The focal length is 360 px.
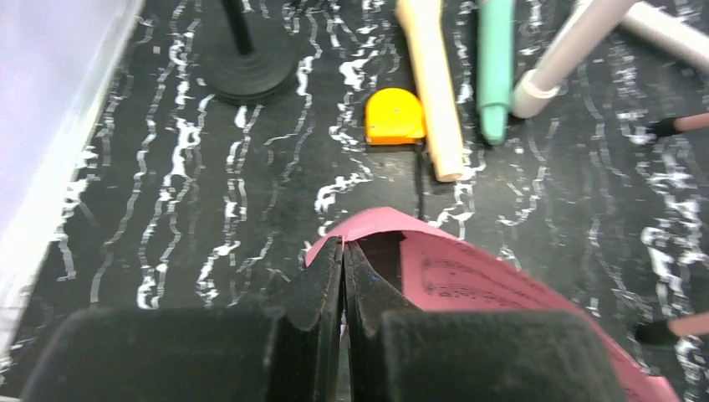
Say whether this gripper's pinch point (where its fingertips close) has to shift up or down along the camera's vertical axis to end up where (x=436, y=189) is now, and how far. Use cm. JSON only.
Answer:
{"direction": "up", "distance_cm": 3.2}

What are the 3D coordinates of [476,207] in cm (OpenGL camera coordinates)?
(12.5, -0.3, -35.3)

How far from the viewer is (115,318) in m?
0.033

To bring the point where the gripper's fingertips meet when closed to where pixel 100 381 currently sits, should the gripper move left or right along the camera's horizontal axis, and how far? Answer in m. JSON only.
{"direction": "left", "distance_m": 0.018}

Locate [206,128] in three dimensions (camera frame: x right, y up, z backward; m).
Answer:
(-0.146, 0.079, -0.373)

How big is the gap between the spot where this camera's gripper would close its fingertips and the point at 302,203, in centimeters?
20.6

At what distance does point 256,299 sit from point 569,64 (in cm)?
33.9

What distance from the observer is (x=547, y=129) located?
383 millimetres

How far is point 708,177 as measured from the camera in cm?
36.9

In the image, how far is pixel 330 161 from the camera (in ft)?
1.199

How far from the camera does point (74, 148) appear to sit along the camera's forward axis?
0.364 m

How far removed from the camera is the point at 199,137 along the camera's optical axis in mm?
370

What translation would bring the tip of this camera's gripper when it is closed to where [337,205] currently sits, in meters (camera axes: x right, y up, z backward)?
(-0.008, 0.017, -0.201)

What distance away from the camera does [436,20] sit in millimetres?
382

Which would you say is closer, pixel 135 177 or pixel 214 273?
pixel 214 273

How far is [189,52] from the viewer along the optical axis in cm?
40.4

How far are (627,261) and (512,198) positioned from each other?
4.76 inches

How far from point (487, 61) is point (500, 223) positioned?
0.171m

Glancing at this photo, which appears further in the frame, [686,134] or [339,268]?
[686,134]

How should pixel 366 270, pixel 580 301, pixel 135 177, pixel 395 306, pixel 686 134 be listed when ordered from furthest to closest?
pixel 686 134 → pixel 135 177 → pixel 580 301 → pixel 366 270 → pixel 395 306

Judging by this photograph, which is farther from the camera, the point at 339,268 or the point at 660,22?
the point at 660,22

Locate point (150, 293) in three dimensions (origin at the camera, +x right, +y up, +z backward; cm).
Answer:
(-17.7, -7.9, -32.0)

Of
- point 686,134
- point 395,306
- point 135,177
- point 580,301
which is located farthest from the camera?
point 686,134

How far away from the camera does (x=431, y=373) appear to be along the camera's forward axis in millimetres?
30

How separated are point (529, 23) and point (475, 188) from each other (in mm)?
233

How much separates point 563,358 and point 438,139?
0.333m

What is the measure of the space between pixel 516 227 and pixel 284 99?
27.0 cm
